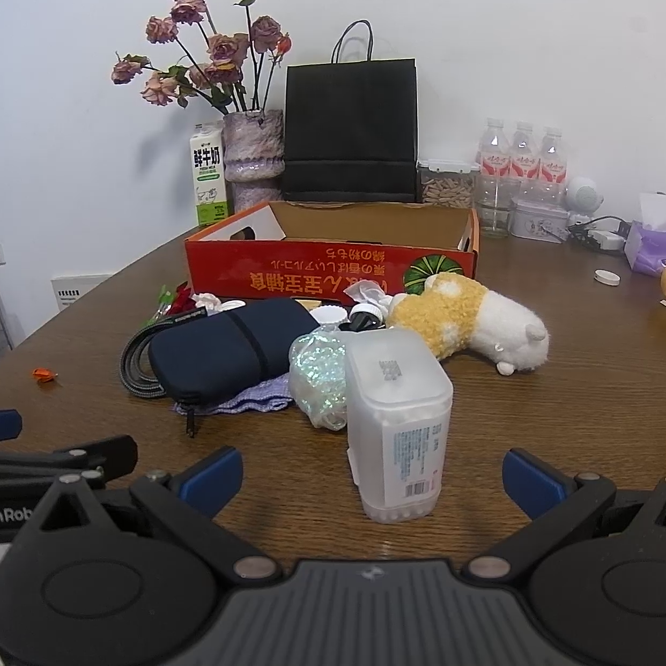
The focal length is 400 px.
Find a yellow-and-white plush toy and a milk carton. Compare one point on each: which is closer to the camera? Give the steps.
Yellow-and-white plush toy: at (458, 313), depth ~ 31.9 cm
Milk carton: at (207, 151), depth ~ 73.1 cm
Compare the depths: 31.9 < 73.1
Closer: yellow-and-white plush toy
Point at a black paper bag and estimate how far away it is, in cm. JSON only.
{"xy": [350, 132], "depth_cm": 67.2}
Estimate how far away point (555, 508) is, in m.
0.07
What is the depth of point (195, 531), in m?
0.06
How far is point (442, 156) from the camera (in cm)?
77.2
